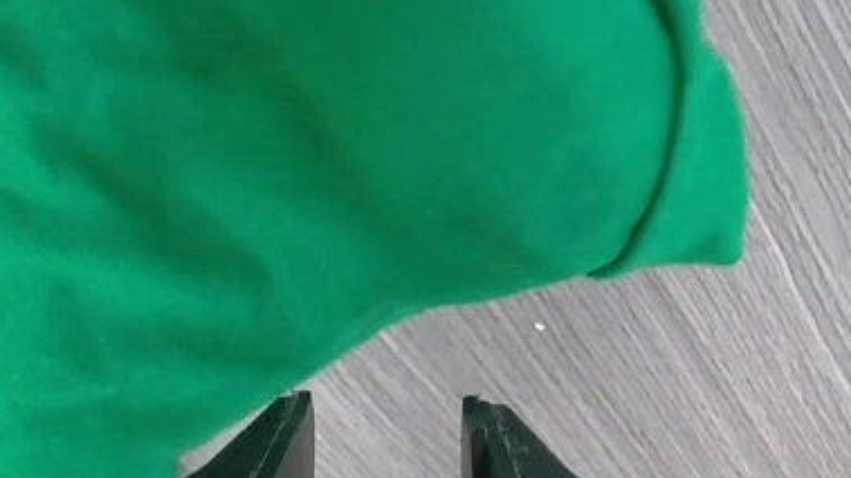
The separation between the fingertips and the green t-shirt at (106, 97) measures 77 mm.
